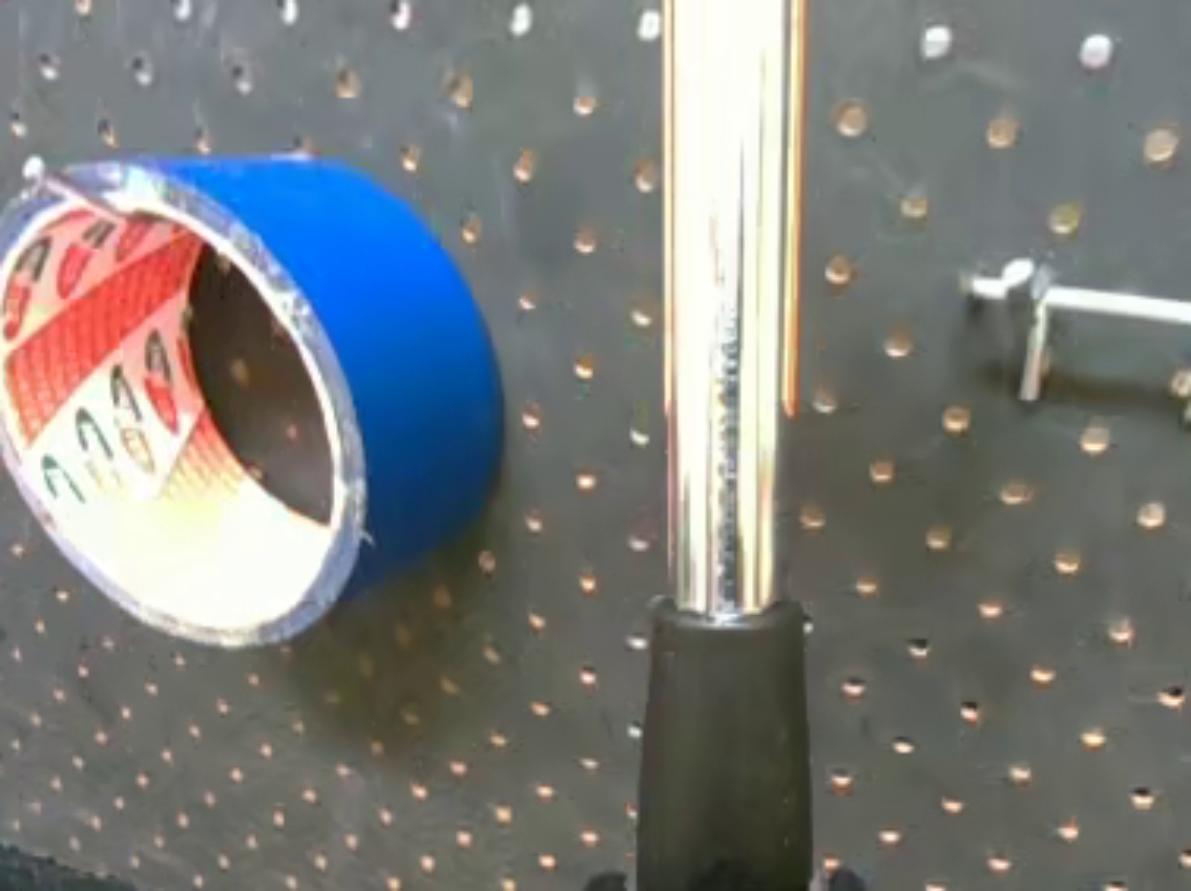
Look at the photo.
I need the width of the blue tape roll at pixel (300,221). No need to be exact.

about 10 centimeters

Need depth of the blue tape roll at pixel (300,221) from the camera. No need to be exact.

about 19 centimeters

